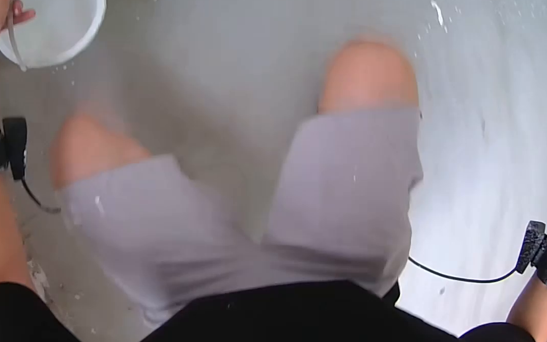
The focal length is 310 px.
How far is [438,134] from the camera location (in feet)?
3.186

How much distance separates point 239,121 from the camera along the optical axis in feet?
2.455

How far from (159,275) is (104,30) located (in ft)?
1.906

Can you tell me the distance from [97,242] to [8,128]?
0.645 ft

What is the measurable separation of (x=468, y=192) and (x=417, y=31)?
653mm

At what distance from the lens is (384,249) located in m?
0.365

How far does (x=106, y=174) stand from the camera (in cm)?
36.0

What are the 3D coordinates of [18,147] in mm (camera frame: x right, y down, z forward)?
(-276, -20, 258)

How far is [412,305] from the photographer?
1094 mm

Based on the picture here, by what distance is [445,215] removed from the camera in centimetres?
106.4

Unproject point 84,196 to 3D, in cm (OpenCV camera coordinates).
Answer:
(-24.4, 3.8, 35.4)

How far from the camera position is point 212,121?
2.385ft

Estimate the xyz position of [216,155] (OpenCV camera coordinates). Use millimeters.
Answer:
(-135, -36, 731)

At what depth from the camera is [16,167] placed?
10.23 inches

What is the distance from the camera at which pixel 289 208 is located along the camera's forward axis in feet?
1.381
